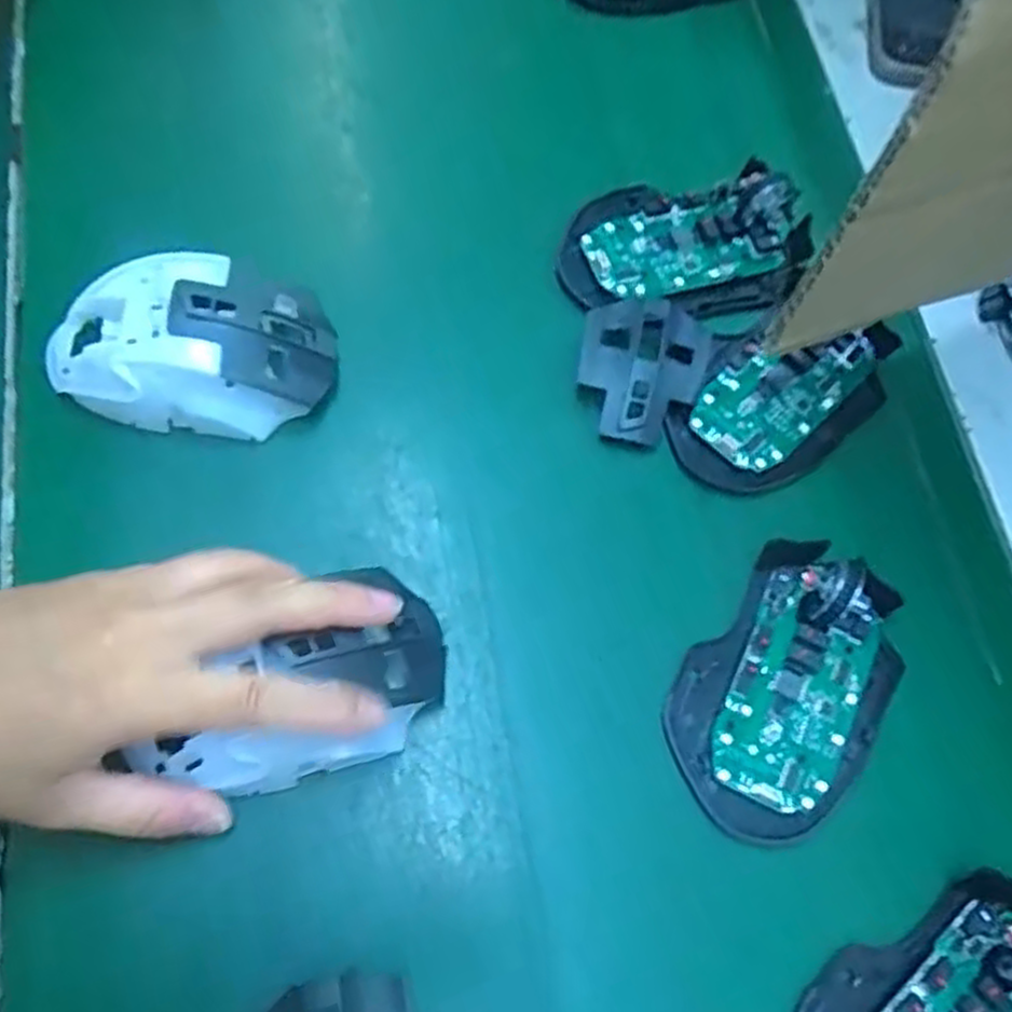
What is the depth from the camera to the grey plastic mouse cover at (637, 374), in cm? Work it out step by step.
Opposite edges: (645, 301), (645, 448)
Real size parallel to the image plane: about 6.3 cm
Apparent size = 448 - 301 = 147 px
Focal length: about 820 px
Depth = focal length * real size / apparent size = 820 * 6.3 / 147 = 35.1 cm
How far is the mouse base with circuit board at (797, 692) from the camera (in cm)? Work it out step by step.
Opposite edges: (875, 574), (703, 812)
Real size parallel to the image plane: about 11.0 cm
Apparent size = sqrt((875 - 703)^2 + (812 - 574)^2) = 294 px
Depth = focal length * real size / apparent size = 820 * 11.0 / 294 = 30.7 cm
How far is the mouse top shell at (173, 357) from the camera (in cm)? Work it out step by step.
Opposite edges: (48, 339), (339, 367)
Real size parallel to the image plane: about 11.8 cm
Apparent size = sqrt((339 - 48)^2 + (367 - 339)^2) = 292 px
Depth = focal length * real size / apparent size = 820 * 11.8 / 292 = 33.1 cm
